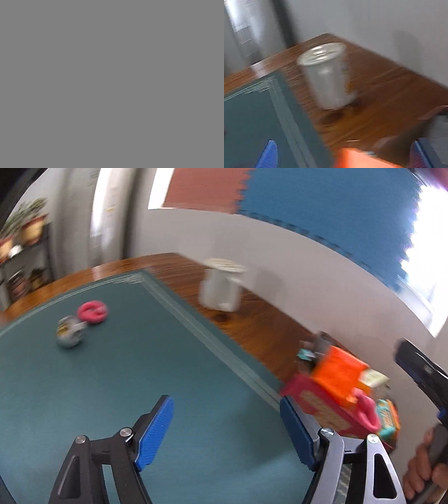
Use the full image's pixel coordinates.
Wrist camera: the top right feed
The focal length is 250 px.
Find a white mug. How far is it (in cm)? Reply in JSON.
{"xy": [328, 80], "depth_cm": 41.6}
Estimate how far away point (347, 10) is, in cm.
69.1
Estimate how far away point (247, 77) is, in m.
0.76
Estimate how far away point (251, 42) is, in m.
1.39
